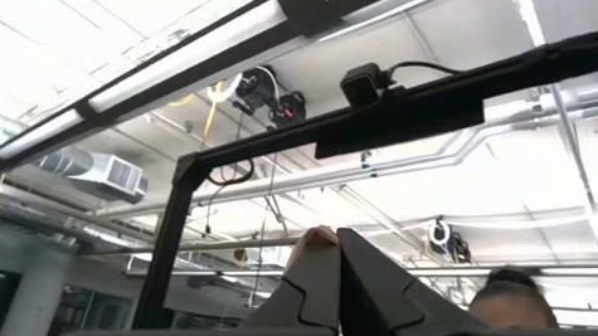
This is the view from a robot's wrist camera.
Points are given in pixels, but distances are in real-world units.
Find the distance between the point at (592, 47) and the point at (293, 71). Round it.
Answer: 8 ft.
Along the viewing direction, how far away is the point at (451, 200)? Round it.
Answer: 13 ft.
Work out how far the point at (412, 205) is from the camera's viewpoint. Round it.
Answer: 14 ft.
